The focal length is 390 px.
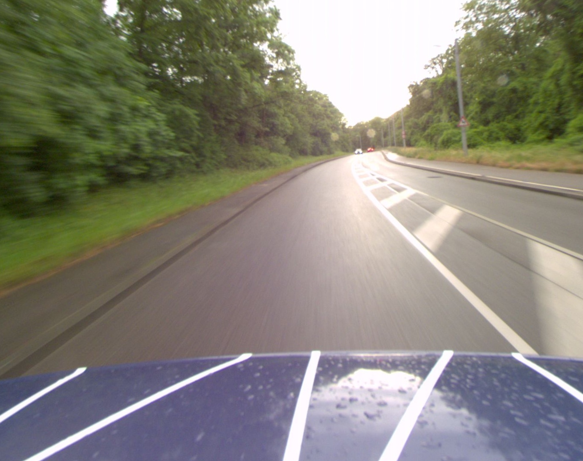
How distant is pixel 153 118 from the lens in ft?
49.5

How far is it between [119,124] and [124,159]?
111 cm

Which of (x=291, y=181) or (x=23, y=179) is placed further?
(x=291, y=181)

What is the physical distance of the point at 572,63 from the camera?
75.8 ft

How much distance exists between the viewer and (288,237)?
796 centimetres

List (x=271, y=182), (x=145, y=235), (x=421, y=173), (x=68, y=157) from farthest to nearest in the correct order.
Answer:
(x=421, y=173)
(x=271, y=182)
(x=68, y=157)
(x=145, y=235)

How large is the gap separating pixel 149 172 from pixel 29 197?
783 cm

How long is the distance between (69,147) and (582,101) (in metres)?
29.1

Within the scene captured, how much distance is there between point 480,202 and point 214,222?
24.4 feet

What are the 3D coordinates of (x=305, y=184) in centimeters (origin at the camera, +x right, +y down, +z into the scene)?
(75, -232, 1923)

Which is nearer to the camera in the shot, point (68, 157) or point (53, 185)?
point (68, 157)

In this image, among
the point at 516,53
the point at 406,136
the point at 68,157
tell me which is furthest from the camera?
the point at 406,136

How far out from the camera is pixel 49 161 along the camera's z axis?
850 cm

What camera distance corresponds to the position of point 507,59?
101 ft

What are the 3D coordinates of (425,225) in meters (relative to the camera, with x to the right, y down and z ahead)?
(2.86, -0.11, 8.25)

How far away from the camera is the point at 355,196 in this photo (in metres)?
14.0

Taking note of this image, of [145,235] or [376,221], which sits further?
[376,221]

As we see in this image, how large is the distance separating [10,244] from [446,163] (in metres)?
26.9

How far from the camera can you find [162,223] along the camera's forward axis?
912 cm

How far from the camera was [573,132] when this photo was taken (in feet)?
71.7

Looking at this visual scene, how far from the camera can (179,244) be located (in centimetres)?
742

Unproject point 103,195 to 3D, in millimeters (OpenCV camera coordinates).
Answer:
(-5874, -1197, 12778)

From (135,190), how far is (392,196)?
9193 millimetres
